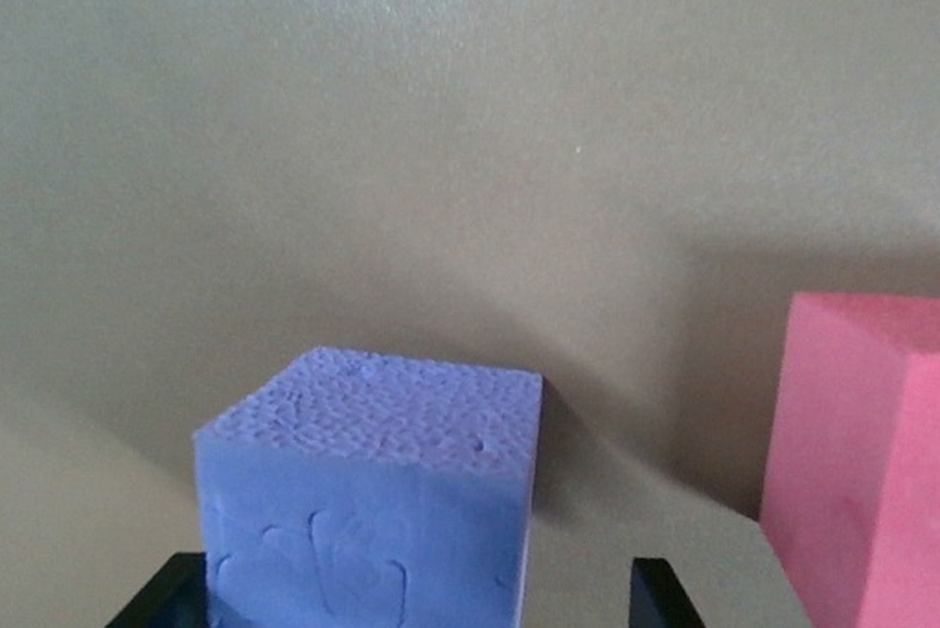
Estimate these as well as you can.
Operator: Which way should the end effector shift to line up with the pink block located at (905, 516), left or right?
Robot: From what I can see, right.
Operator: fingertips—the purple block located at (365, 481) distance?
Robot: Estimated at 2.2 in.
